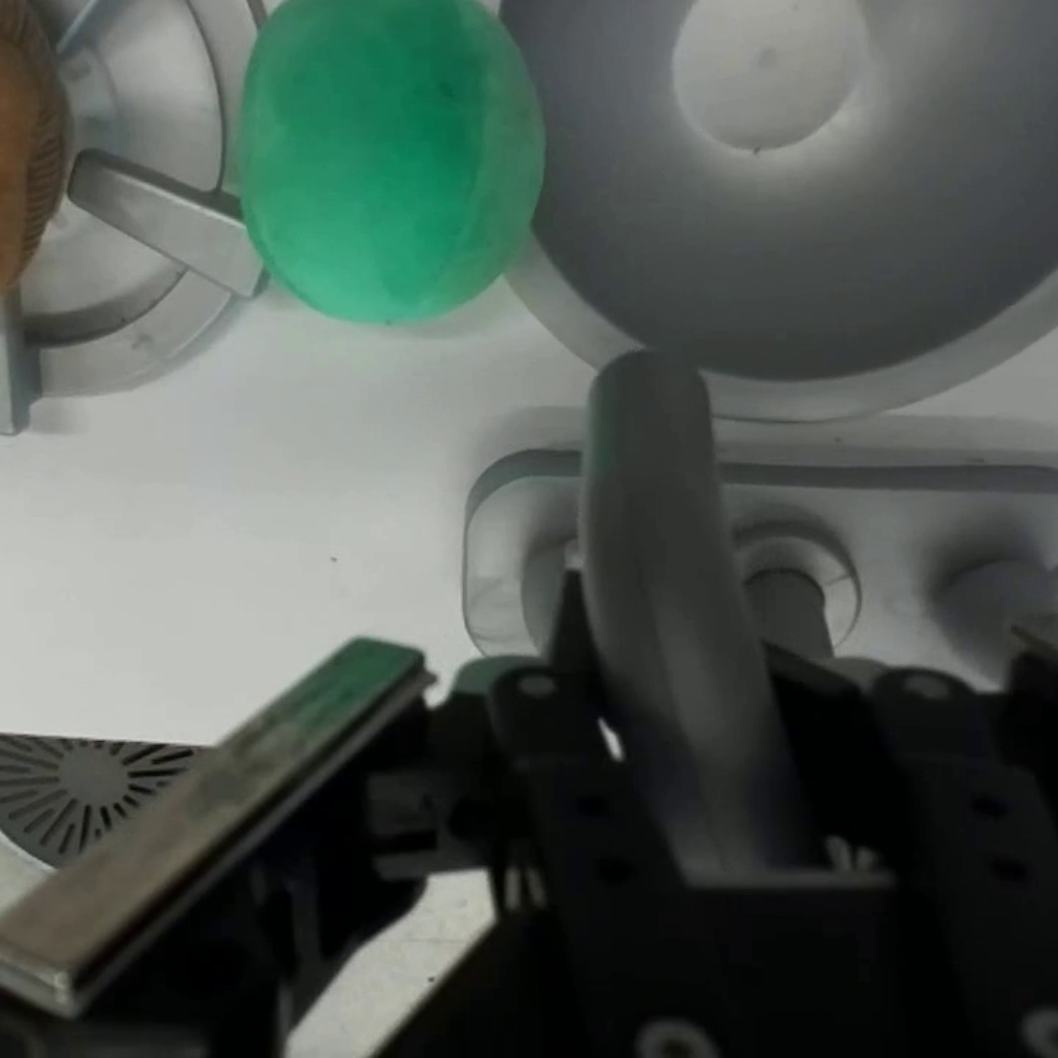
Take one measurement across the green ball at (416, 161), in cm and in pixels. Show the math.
True span ≈ 6.4 cm
Edge pixels: (240, 161), (542, 161)
Span in pixels = 542 - 240 = 302 px
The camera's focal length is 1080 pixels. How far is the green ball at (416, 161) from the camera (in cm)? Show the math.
Distance from the camera = focal length · true span / span in pixels = 1080 · 6.4 / 302 = 22.9 cm
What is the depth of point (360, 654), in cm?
13.1
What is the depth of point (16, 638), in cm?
35.0
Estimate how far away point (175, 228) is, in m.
0.261
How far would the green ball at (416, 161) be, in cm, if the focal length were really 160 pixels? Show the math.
Distance from the camera = focal length · true span / span in pixels = 160 · 6.4 / 302 = 3.4 cm
